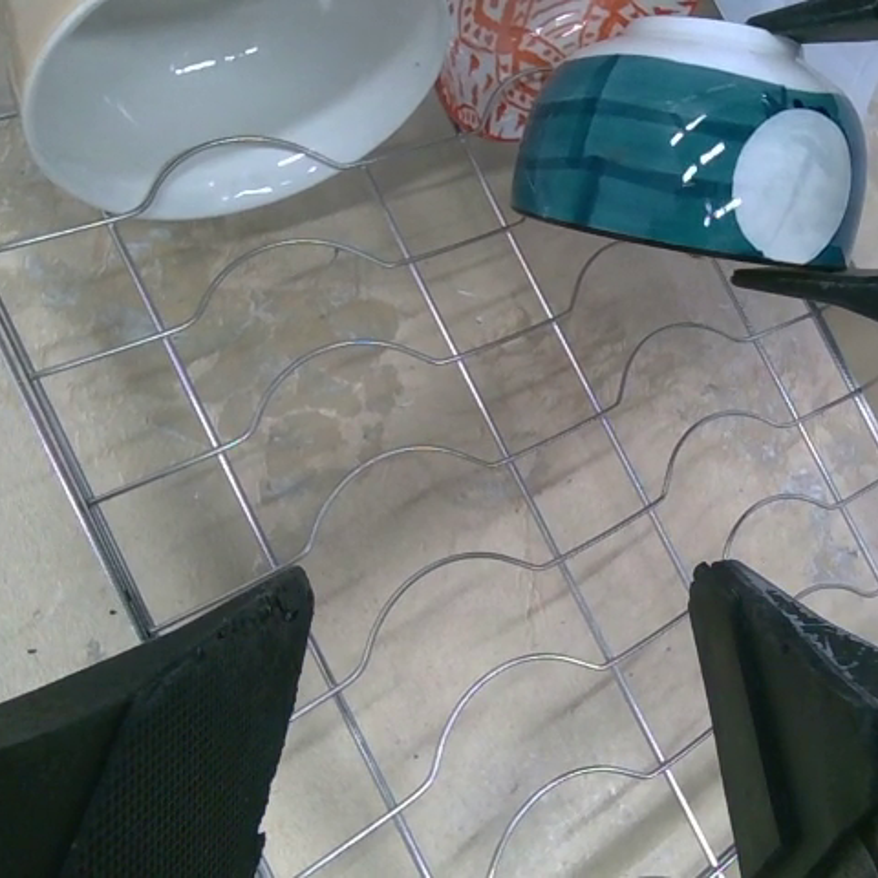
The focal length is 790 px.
If I wanted my jaws lined up with the teal bowl at <692, 150>, how far would I slide sideways? (in millimetres)
44 millimetres right to line up with the teal bowl at <692, 150>.

Along the approach axis only, how far from the fingertips to the teal bowl at <692, 150>? (in millimetres)
That'd be 117 millimetres.

Does the patterned bowl at <509, 46> appear on the left or right relative to the tool tip?
Easy: left.

